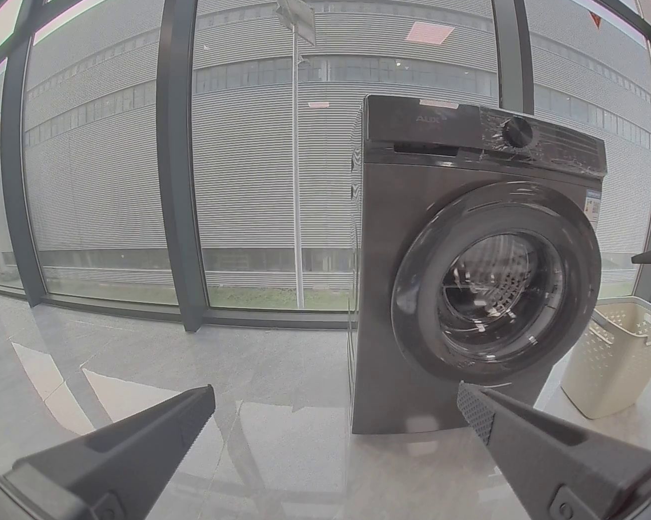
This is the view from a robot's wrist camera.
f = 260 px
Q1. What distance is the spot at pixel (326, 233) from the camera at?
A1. 113.8 cm

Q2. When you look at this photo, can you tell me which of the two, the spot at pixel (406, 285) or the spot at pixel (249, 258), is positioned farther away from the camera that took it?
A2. the spot at pixel (249, 258)

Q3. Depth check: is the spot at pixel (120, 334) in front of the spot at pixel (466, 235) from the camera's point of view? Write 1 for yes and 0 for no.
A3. 0

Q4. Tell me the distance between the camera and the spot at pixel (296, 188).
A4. 108.1 cm

